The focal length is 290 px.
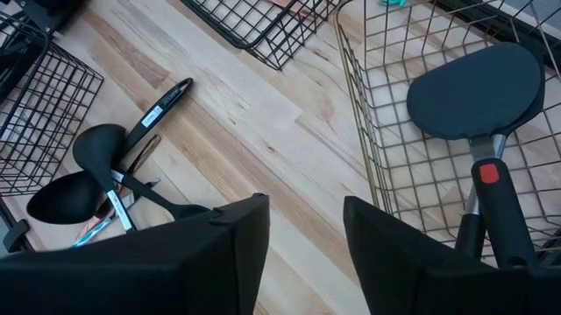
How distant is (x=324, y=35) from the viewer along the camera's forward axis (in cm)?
42.4

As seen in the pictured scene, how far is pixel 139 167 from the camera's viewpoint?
0.475 m

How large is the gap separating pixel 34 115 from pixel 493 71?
2.519 feet

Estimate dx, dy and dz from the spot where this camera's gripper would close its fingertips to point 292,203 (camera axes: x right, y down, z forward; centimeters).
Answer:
(0.5, 4.2, 28.7)

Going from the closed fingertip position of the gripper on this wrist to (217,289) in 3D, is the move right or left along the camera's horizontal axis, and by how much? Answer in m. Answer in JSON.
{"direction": "left", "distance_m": 0.021}

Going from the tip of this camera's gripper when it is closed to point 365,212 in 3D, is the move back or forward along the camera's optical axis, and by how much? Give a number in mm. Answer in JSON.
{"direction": "back", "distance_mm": 22}

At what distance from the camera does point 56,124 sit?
54.0cm

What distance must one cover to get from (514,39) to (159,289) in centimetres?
45.4

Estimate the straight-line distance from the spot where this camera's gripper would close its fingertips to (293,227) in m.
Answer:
0.291

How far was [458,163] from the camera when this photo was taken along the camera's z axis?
0.349 meters

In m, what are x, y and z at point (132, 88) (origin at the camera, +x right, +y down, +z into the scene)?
(-0.266, -0.127, 0.507)

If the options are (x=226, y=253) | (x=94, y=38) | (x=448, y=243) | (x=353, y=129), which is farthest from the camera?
(x=94, y=38)

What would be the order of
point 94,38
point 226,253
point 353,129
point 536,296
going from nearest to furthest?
1. point 536,296
2. point 226,253
3. point 353,129
4. point 94,38

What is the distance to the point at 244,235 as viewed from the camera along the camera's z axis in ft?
0.234

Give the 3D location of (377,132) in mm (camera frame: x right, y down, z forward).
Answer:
(130, -36, 382)

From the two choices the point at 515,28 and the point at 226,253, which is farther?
the point at 515,28

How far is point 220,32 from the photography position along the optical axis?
42.5cm

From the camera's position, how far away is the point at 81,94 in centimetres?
53.7

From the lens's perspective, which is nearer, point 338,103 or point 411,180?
point 411,180

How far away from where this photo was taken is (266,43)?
449 millimetres

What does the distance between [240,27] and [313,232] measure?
0.345 metres

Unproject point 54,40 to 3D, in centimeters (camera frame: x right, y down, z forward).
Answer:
(-46.7, -24.6, 58.1)

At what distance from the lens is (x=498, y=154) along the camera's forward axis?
0.274 metres

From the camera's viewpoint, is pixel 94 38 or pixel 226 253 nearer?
pixel 226 253

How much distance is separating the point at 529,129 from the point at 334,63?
25.6 cm

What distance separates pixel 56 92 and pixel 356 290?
0.648m

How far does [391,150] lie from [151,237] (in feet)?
1.190
